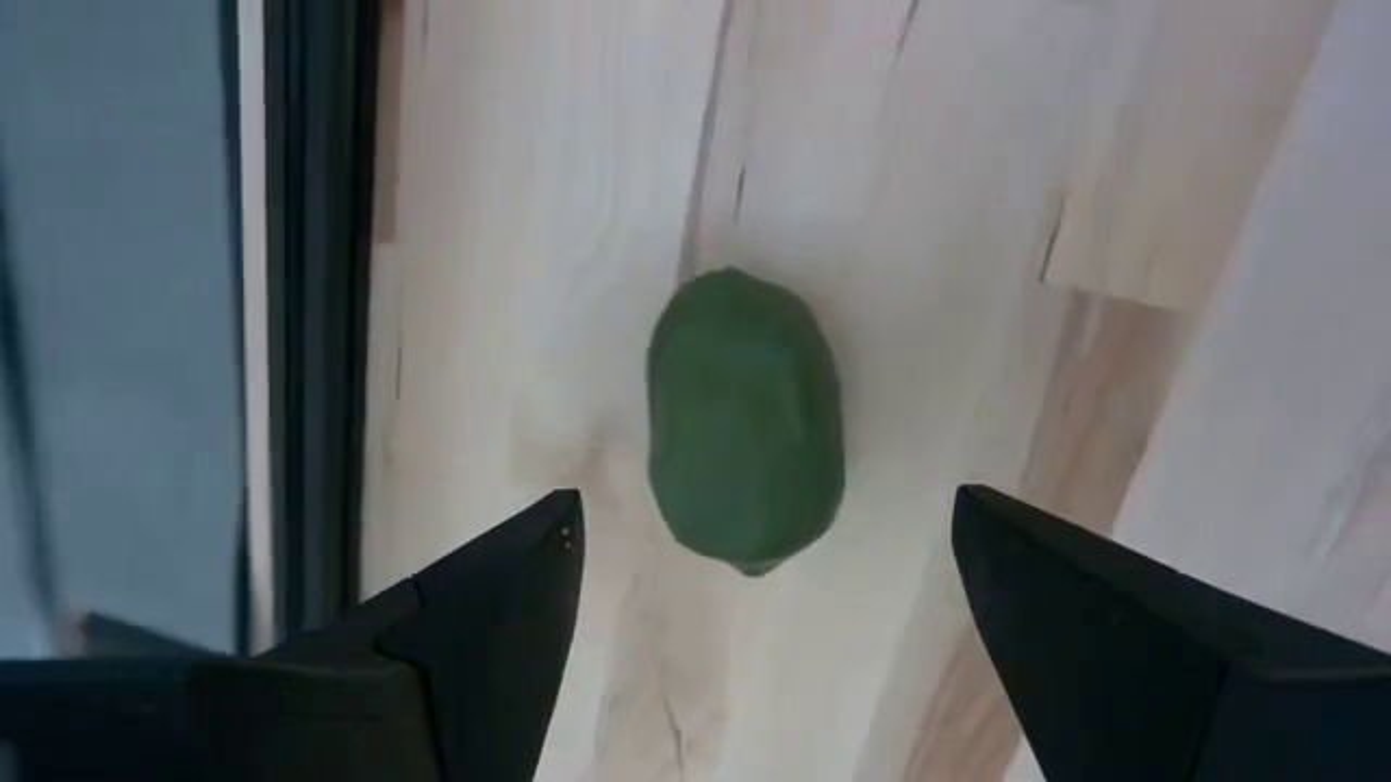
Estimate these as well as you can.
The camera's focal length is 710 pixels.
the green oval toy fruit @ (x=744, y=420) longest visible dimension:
7.4 centimetres.
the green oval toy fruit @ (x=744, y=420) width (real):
4.4 centimetres.
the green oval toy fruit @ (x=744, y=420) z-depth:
15.5 centimetres.
